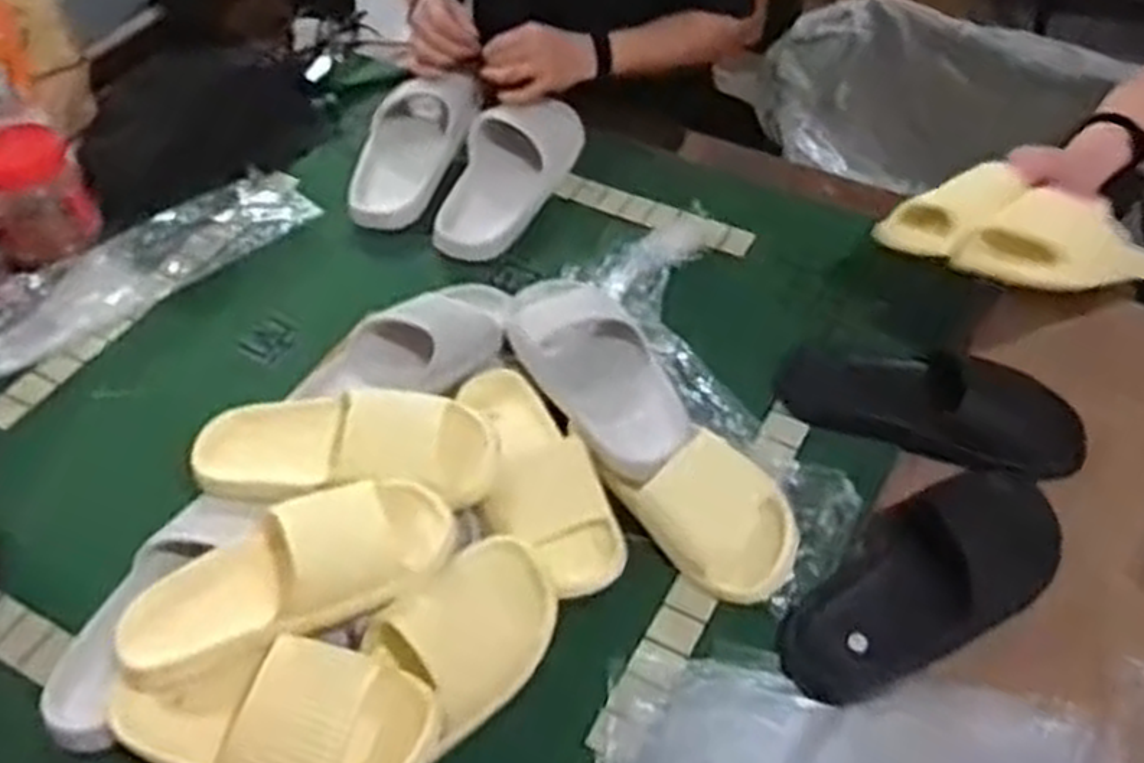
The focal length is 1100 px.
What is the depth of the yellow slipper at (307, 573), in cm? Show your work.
Opposite edges: (115, 637), (454, 514)
Real size across the line of sight ≈ 26.2 cm
Apparent size = sqrt((454 - 115)^2 + (637 - 514)^2) = 361 px
Distance = focal length * real size / apparent size = 1100 * 26.2 / 361 = 79.8 cm
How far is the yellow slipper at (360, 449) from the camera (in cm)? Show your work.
Opposite edges: (194, 441), (497, 453)
Real size across the line of sight ≈ 24.9 cm
Apparent size = sqrt((497 - 194)^2 + (453 - 441)^2) = 303 px
Distance = focal length * real size / apparent size = 1100 * 24.9 / 303 = 90.4 cm
